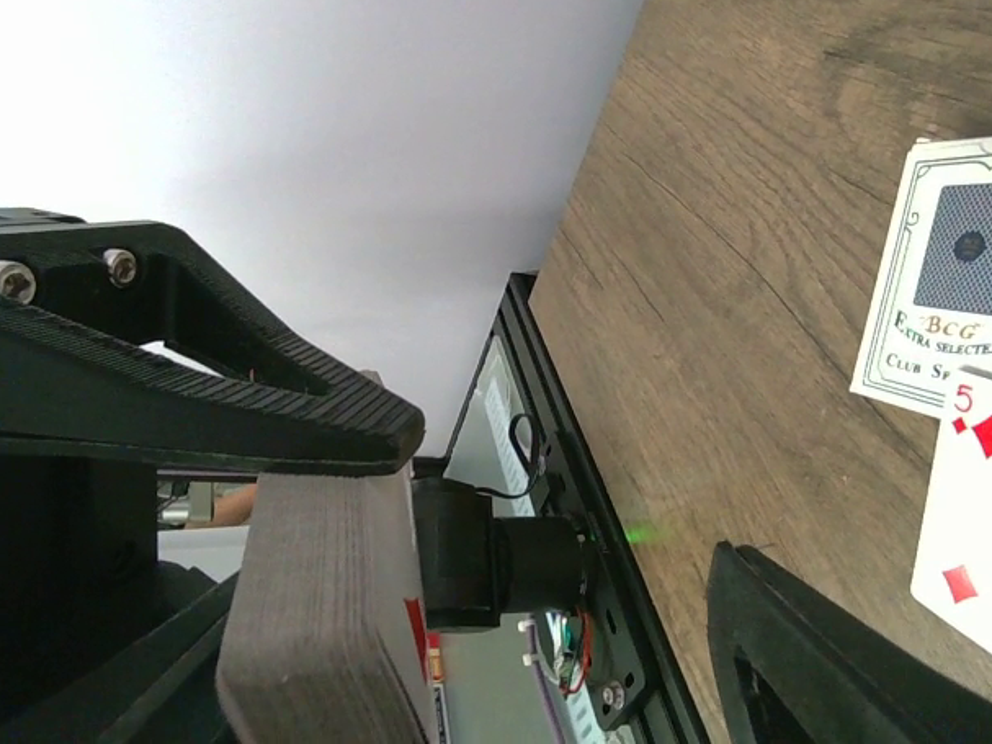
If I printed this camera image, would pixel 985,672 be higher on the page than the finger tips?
No.
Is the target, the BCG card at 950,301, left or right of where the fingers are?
Right, judging by the image.
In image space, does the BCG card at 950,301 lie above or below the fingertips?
The BCG card at 950,301 appears above the fingertips in the picture.
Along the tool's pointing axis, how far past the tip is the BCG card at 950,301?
12.2 cm.
